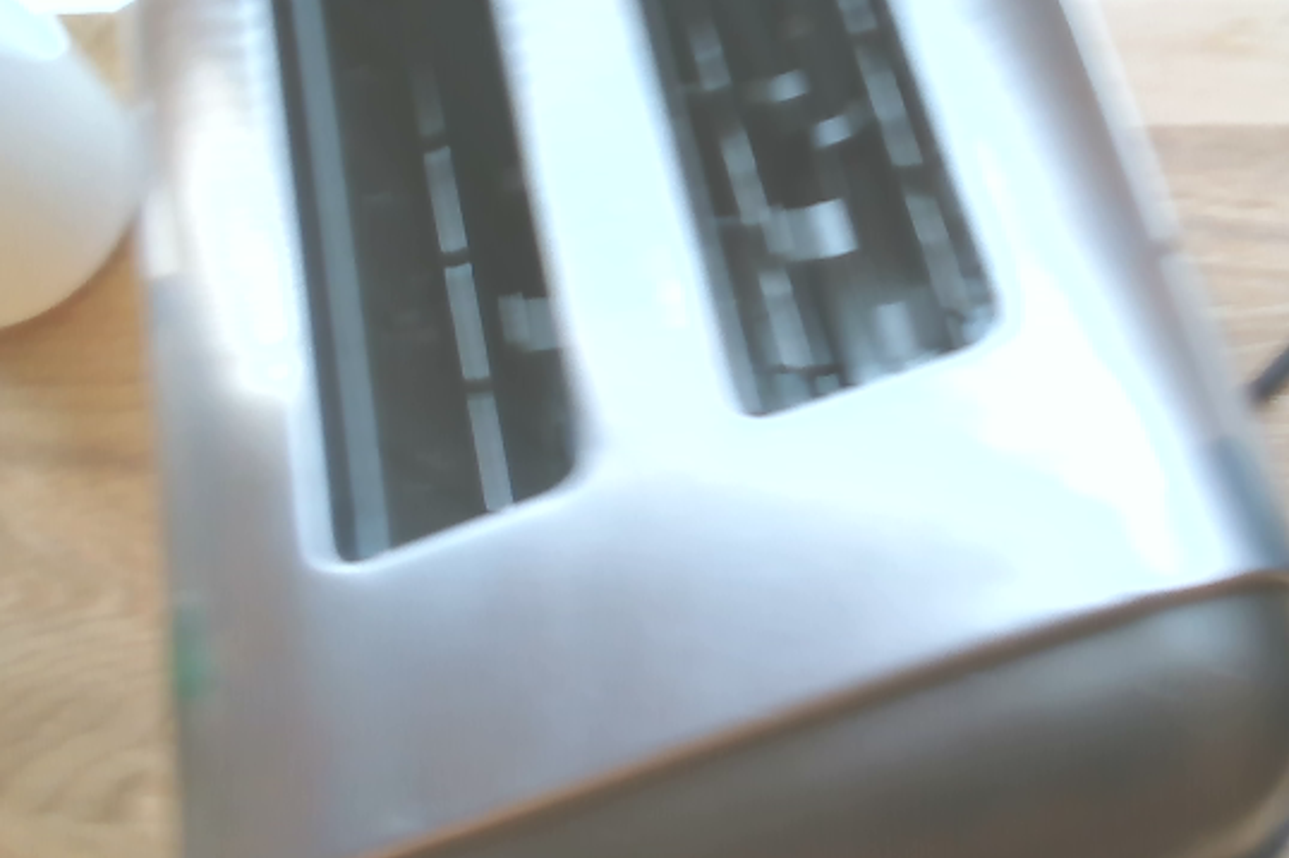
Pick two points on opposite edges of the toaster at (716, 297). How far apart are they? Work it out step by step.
True size: about 14.9 cm
Endpoints: (152, 297), (1187, 297)
Apparent size = 1187 - 152 = 1035 px
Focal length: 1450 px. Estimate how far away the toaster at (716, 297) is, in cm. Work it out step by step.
Distance = focal length * true size / apparent size = 1450 * 14.9 / 1035 = 20.9 cm
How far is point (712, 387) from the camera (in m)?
0.19
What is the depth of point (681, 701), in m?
0.17
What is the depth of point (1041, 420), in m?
0.18
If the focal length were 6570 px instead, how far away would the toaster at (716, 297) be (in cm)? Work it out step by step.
Distance = focal length * true size / apparent size = 6570 * 14.9 / 1035 = 94.6 cm
